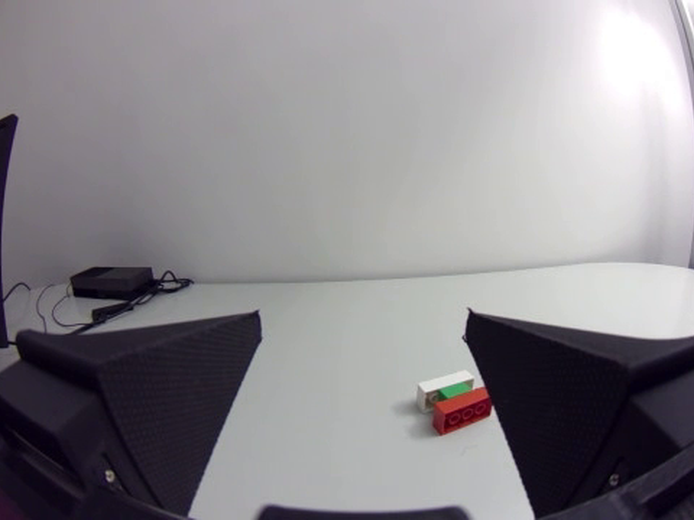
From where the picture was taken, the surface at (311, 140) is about 73.0 cm away.
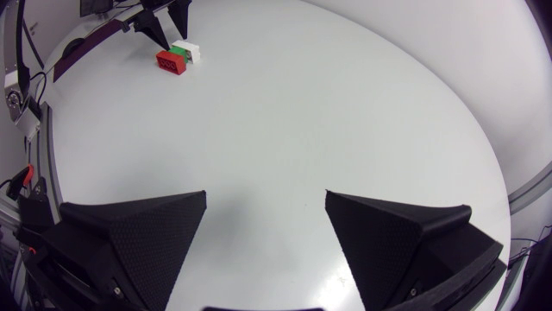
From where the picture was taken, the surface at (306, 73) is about 33.2 cm away.
